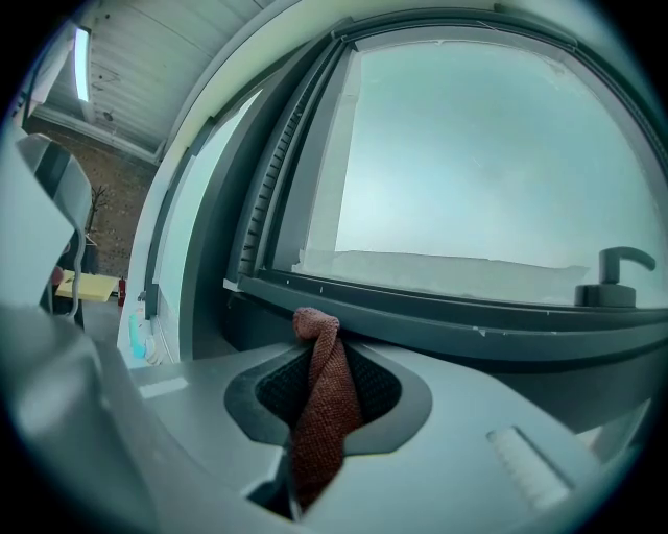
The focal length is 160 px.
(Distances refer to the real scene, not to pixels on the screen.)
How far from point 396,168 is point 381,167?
0.88 inches

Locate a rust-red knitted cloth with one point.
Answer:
[320, 411]

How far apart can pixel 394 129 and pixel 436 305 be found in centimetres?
27.7

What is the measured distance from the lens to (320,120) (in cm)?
21.9

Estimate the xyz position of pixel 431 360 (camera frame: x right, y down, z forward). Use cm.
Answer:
(4.9, 5.0, 6.5)

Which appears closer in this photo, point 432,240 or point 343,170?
point 432,240

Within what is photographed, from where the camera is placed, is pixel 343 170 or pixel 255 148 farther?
pixel 343 170

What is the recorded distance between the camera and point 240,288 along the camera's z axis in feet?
0.501

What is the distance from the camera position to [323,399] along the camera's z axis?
78mm

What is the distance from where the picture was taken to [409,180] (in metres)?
0.189

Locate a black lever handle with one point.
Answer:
(617, 280)

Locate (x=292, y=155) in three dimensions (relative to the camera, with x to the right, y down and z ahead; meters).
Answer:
(-0.058, -0.147, 0.192)

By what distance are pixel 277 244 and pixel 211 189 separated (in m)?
0.127

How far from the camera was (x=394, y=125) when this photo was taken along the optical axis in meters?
0.212

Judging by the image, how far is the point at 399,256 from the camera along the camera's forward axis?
182 millimetres

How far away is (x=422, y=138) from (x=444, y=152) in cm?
4.5

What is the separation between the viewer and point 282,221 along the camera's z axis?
0.184 meters

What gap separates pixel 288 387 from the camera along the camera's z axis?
0.070 m
